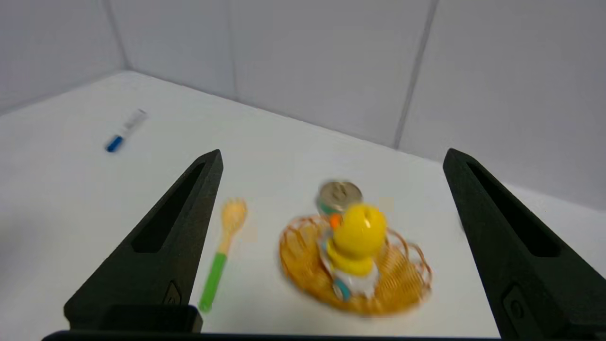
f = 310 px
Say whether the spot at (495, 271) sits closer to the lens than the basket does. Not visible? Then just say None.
yes
